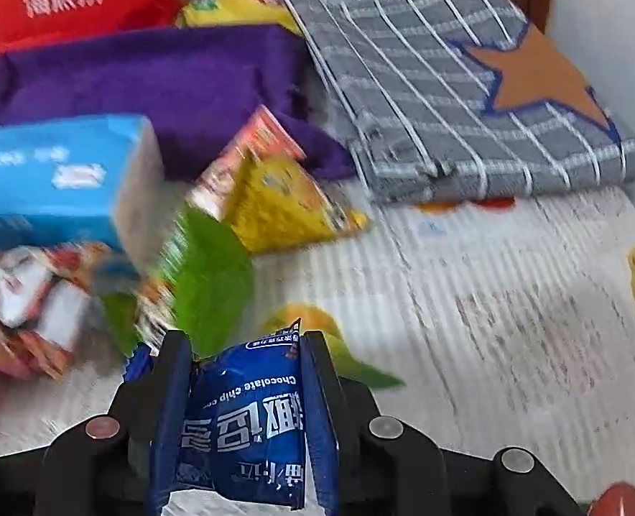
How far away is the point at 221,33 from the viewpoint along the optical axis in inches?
15.61

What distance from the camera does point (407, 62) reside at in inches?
14.28

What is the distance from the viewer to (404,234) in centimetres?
26.1

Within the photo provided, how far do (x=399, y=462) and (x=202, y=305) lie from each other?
0.124 m

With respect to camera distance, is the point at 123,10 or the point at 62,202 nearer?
the point at 62,202

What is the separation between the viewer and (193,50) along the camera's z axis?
0.400m

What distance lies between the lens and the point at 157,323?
178 millimetres

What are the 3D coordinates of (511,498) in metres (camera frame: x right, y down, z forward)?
(0.033, 0.039, 0.060)

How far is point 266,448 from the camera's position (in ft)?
0.303

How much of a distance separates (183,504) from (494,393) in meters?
0.147

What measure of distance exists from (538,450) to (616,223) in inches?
7.76

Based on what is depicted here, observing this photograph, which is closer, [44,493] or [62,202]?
[44,493]

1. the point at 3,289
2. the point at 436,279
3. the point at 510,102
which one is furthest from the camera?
the point at 510,102

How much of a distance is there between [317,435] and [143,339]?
12.7 cm

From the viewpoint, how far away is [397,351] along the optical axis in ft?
0.689

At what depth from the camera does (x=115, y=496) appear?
0.197ft

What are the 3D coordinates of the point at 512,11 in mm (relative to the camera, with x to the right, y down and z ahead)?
(226, -261, 400)

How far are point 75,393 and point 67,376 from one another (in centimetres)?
1.2

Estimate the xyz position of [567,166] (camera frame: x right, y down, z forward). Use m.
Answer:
(0.186, -0.062, 0.285)

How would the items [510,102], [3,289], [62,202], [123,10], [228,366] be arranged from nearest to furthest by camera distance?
[228,366], [3,289], [62,202], [510,102], [123,10]

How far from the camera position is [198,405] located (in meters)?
0.102

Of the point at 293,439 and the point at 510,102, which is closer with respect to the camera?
the point at 293,439

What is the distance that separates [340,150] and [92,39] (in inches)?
12.13
